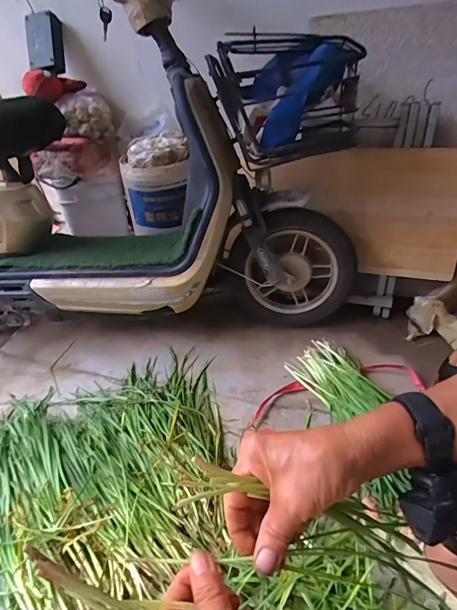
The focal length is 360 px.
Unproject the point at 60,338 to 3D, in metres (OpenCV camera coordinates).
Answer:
(-0.543, 0.109, 1.152)

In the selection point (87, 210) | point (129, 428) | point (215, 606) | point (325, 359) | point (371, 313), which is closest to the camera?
point (215, 606)

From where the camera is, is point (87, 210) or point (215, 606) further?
point (87, 210)

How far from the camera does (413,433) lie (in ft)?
0.880

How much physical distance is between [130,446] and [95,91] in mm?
1099

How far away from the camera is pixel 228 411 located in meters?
0.900

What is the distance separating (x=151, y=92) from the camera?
1215mm

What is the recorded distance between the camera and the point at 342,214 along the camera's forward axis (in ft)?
3.452

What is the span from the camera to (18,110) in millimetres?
852

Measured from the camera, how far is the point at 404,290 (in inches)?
43.69

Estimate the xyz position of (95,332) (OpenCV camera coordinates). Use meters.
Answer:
(-0.438, 0.089, 1.173)

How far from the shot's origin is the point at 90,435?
855 millimetres

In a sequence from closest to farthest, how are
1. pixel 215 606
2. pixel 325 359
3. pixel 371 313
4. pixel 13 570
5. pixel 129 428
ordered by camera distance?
pixel 215 606, pixel 13 570, pixel 129 428, pixel 325 359, pixel 371 313

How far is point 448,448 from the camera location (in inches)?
10.53

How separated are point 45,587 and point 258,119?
1008mm

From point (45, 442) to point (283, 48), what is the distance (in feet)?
3.333

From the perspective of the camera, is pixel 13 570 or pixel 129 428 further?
pixel 129 428

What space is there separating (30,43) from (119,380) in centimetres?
104.4

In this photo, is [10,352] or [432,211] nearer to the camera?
[432,211]

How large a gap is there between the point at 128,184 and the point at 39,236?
0.316 metres

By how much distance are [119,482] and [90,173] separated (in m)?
0.947

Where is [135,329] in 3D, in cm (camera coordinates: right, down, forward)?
(-30.5, 8.0, 117.3)

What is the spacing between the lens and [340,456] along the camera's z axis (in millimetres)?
257
